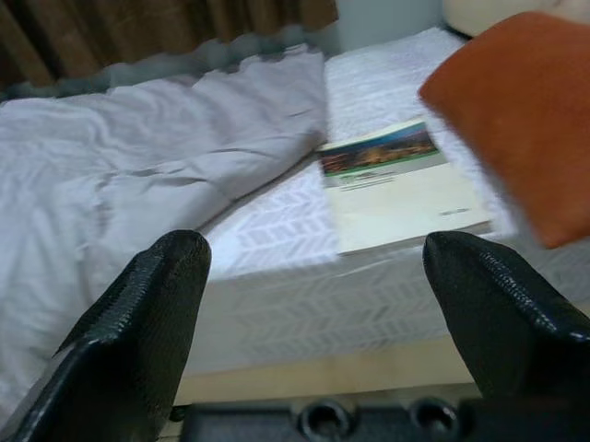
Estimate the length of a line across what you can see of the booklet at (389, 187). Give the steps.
True size ≈ 19.5 cm
Edge pixels: (329, 201), (458, 171)
Size in the image = sqrt((458 - 329)^2 + (201 - 171)^2) = 132 px
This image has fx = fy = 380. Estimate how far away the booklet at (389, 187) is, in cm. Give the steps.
Depth = focal length * true size / size in the image = 380 * 19.5 / 132 = 56.1 cm
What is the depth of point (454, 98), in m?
0.628
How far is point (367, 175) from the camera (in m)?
0.597
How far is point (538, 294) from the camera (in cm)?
6.6
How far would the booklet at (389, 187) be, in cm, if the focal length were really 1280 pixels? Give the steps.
Depth = focal length * true size / size in the image = 1280 * 19.5 / 132 = 189.1 cm
